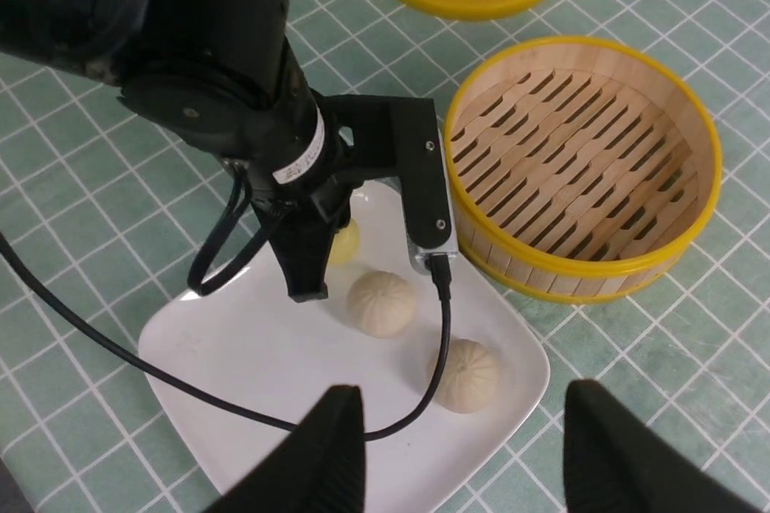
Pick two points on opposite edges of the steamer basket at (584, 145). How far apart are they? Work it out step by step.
Physical span: about 23.5 cm
Opposite edges: (571, 37), (600, 301)
Span in pixels = sqrt((600 - 571)^2 + (301 - 37)^2) = 266 px
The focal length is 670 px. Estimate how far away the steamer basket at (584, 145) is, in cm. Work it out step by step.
Distance = focal length * physical span / span in pixels = 670 * 23.5 / 266 = 59.2 cm
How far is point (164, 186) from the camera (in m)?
0.576
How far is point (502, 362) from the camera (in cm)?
51.1
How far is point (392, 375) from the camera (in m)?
0.508
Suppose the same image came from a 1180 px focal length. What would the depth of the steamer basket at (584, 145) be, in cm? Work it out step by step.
Distance = focal length * physical span / span in pixels = 1180 * 23.5 / 266 = 104.2 cm
